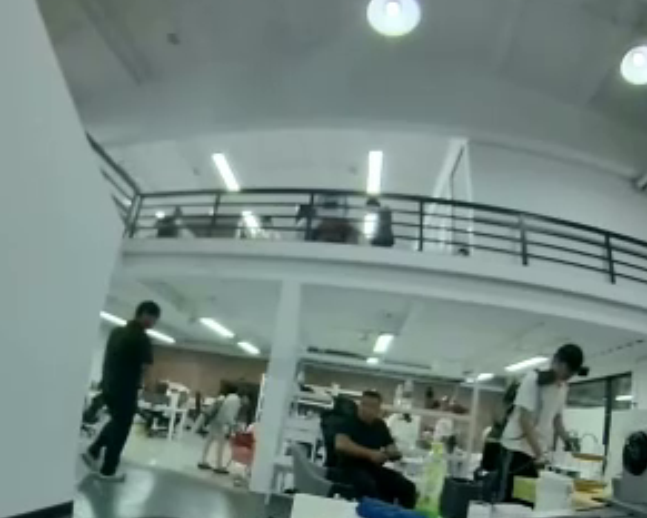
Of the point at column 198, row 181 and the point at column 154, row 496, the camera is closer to the point at column 154, row 496.
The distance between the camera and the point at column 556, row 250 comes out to 401 cm.
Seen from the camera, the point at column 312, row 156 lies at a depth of 669 cm.
